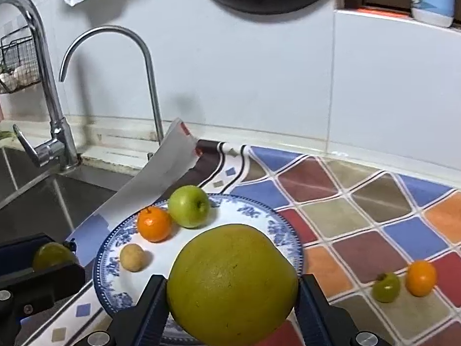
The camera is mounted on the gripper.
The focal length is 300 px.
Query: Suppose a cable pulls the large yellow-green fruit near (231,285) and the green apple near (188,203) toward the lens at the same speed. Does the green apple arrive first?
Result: No
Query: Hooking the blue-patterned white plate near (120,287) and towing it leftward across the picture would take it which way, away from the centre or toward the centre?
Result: Away from the centre
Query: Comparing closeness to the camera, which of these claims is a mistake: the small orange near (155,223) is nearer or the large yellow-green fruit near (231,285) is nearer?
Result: The small orange is nearer
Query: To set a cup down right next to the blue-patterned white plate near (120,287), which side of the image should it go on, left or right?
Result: Left
